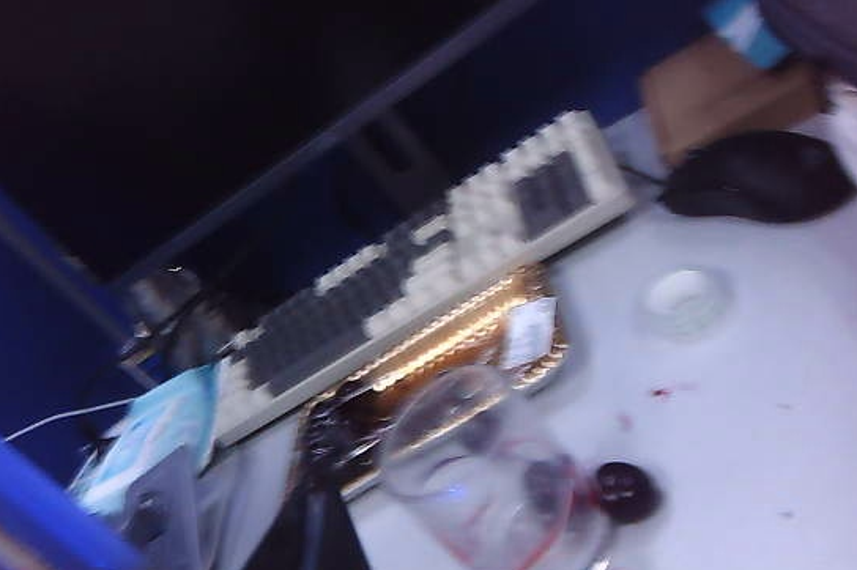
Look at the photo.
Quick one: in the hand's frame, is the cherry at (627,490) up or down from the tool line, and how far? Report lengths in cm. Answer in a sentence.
It's 20.4 centimeters down in the gripper's frame.
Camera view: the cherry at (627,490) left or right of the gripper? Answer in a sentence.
The answer is right.
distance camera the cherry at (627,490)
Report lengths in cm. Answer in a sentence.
That's 33.5 centimeters.
